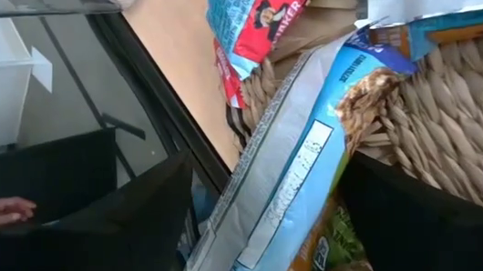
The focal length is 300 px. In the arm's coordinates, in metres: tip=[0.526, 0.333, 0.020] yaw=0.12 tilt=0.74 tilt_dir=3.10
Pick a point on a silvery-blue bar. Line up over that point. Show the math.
Silvery-blue bar: at (284, 186)
Spot straight below the gripper: (266, 160)
Offset right in the image ~ 0.022 m
Offset up in the image ~ 0.006 m (measured in the arm's xy plane; from this camera angle, the point appears below the landing spot)
Image right, in the arm's axes = (cos(yaw), sin(yaw)) = (cos(0.12), sin(0.12)) = (0.993, 0.120)
Image up, in the arm's axes = (-sin(yaw), cos(yaw)) = (-0.120, 0.993)
Move = offset right * image right + offset up * image up = 0.022 * (0.993, 0.120) + 0.006 * (-0.120, 0.993) = (0.021, 0.009) m
Target = tip + move = (0.526, 0.333) + (0.021, 0.009) = (0.547, 0.342) m
Distance to move = sqrt(0.021**2 + 0.009**2) = 0.023 m
Already lined up (within 0.02 m)? 0.023 >= 0.02, so no
